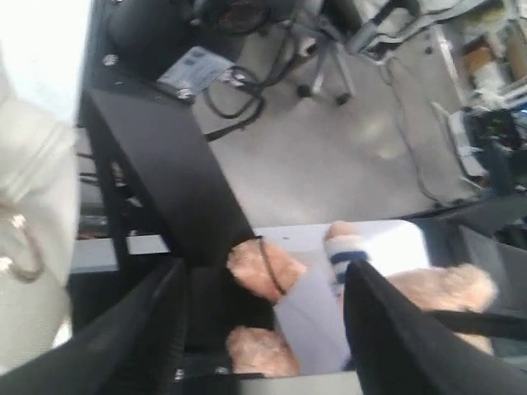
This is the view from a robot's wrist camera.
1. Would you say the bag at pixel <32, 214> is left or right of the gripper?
left
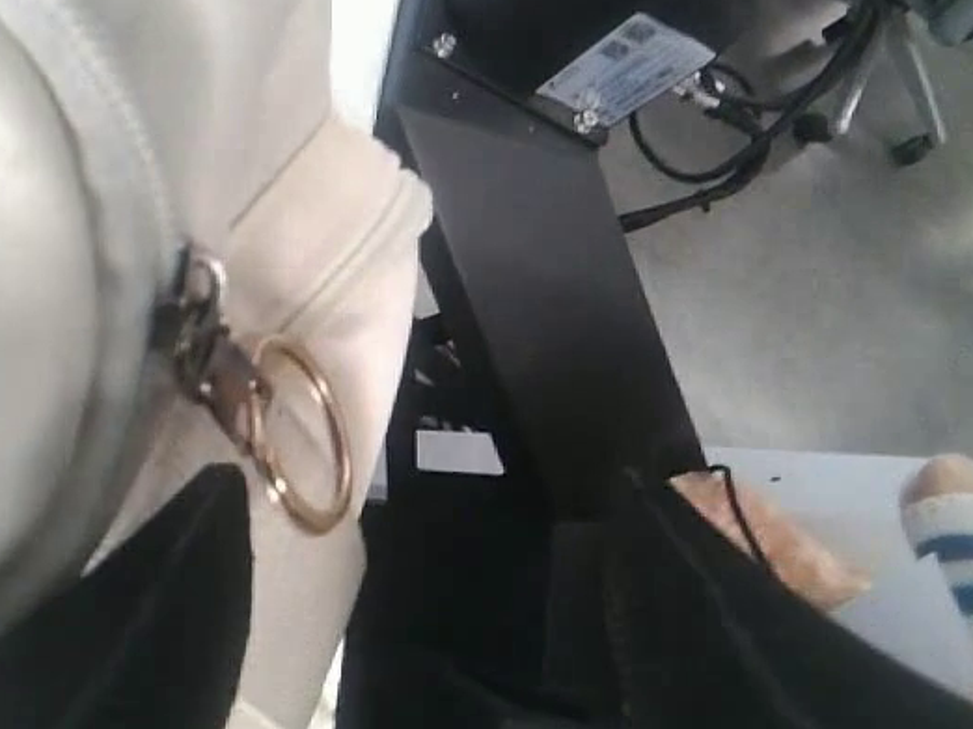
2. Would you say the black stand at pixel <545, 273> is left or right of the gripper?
right
